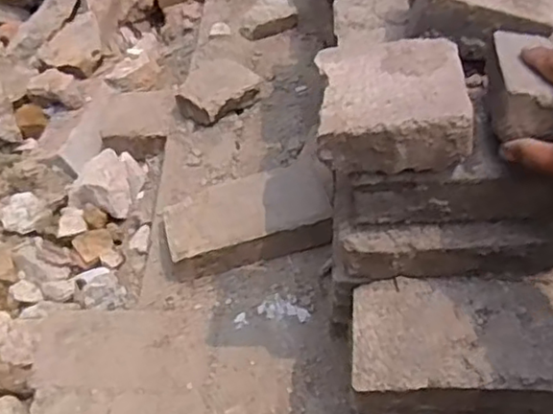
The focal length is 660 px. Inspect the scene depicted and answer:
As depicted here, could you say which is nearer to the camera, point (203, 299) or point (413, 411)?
point (413, 411)

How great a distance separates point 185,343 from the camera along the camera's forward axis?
0.793 m

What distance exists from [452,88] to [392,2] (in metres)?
0.243

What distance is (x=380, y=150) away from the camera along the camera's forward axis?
498 millimetres

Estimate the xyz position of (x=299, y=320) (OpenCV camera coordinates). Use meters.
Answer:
(0.029, 0.141, 0.806)

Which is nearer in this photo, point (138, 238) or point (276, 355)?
point (276, 355)

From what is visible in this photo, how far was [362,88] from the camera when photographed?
1.676 feet

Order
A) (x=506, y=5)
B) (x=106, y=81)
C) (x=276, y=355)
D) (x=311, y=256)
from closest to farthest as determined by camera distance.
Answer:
(x=506, y=5) → (x=276, y=355) → (x=311, y=256) → (x=106, y=81)

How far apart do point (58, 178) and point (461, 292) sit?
0.729 m

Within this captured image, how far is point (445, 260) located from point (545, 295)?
9.8cm

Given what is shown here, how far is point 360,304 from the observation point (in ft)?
2.010

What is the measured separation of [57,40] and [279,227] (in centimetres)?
70.7

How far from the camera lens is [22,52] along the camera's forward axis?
4.227 feet

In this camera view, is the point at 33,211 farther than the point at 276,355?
Yes

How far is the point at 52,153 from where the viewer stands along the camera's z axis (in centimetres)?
109.1

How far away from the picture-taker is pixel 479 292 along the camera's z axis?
58.4cm

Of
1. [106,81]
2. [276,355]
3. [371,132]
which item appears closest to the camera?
[371,132]

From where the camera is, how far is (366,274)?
61.6 centimetres

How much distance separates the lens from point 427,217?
0.562m

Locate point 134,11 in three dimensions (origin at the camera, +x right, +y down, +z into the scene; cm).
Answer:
(-28.1, -39.3, 135.3)

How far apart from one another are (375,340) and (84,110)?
742 millimetres

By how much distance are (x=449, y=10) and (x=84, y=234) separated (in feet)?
2.173

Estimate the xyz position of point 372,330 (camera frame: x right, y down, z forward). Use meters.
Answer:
(0.088, 0.112, 0.589)
